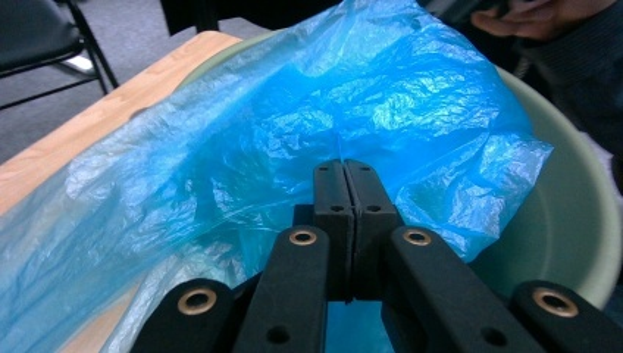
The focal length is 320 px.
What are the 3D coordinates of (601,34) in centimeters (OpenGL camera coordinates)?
(20.2, 9.9, -22.1)

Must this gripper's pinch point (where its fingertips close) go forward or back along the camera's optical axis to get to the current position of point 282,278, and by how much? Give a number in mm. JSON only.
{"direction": "back", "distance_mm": 54}

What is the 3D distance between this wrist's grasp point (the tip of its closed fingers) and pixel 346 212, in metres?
0.033

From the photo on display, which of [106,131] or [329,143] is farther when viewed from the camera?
[106,131]

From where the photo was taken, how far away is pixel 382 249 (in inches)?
3.10

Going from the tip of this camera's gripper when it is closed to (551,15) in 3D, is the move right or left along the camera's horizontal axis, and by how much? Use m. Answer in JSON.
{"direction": "right", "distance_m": 0.161}

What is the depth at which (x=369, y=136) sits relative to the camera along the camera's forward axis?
0.134m

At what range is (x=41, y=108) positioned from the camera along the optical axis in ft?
4.248

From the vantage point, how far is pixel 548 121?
181 millimetres

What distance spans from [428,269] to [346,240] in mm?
24

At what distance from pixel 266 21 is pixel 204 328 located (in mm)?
1539

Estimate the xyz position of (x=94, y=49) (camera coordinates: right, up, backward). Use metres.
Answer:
(-0.629, 0.370, -0.918)

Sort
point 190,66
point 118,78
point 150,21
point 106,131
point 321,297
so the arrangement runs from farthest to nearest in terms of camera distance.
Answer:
1. point 150,21
2. point 118,78
3. point 190,66
4. point 106,131
5. point 321,297

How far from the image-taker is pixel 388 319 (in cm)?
7.3

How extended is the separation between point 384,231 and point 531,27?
0.249 metres

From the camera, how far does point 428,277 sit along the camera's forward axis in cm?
6.0

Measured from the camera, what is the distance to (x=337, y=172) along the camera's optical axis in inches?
4.07

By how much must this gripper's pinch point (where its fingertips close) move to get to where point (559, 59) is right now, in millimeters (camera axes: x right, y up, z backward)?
(182, 98, -131)

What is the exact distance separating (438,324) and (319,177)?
0.057 meters

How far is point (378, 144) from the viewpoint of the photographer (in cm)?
13.3

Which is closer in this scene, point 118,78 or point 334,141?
point 334,141

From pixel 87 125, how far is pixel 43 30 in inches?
27.72

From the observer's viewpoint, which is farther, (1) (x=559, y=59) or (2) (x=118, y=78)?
(2) (x=118, y=78)

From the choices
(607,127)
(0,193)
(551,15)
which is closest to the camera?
(551,15)

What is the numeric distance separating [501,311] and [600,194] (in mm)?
138

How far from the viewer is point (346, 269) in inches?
3.24

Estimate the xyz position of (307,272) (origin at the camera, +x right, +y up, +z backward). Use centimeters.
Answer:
(-0.1, -1.8, -6.1)
